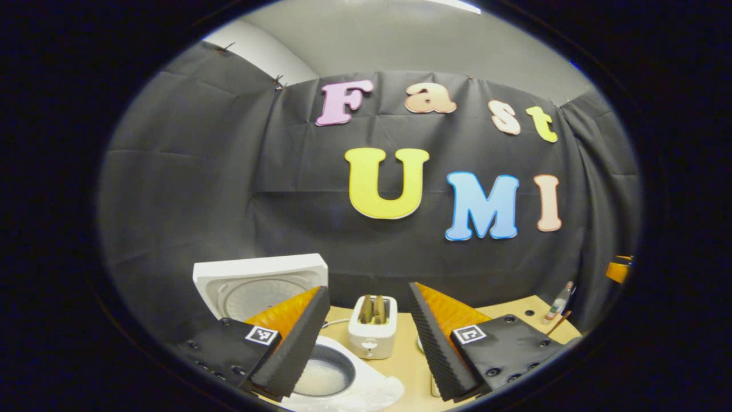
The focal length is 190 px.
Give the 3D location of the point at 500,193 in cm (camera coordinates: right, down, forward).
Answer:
(58.2, -7.4, 63.5)

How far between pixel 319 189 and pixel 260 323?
0.76 meters

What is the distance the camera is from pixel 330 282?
789 mm

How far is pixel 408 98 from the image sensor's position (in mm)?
750

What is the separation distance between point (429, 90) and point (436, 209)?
2.327 ft

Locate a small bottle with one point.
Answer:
[559, 301]

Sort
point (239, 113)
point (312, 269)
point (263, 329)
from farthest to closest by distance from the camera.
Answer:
point (239, 113) → point (312, 269) → point (263, 329)

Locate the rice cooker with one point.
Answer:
[320, 366]

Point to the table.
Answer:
(409,357)

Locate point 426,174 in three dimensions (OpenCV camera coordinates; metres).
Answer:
(0.252, -0.161, 0.723)

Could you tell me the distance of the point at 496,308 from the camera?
0.58 meters

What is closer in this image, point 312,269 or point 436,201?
point 312,269

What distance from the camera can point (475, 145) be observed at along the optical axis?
0.67m

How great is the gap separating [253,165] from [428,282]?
1085mm

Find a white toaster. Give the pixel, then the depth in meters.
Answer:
(373,330), 0.388 meters

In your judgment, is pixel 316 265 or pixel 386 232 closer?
pixel 316 265

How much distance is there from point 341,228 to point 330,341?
0.53 m

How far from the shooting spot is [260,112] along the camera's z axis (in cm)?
79.4

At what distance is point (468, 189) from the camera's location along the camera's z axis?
672mm

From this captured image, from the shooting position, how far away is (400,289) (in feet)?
2.46

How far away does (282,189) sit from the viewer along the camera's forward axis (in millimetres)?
819
